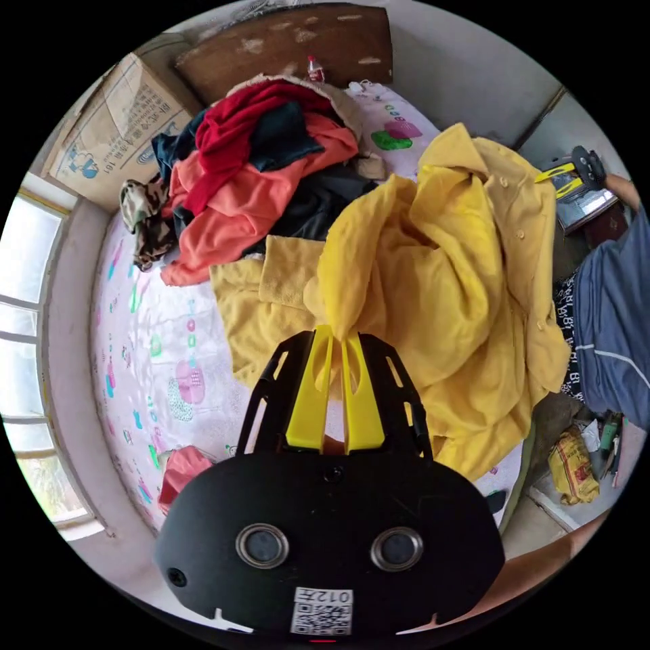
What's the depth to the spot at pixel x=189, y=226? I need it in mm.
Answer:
331 millimeters
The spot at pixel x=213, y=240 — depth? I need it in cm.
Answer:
36.1 centimeters
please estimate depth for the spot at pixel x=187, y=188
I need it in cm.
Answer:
28.8 centimeters
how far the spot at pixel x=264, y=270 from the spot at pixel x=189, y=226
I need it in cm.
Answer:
24.3 centimeters
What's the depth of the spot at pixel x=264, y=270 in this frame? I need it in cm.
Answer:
31.8 centimeters
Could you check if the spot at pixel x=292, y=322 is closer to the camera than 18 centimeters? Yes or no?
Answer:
No
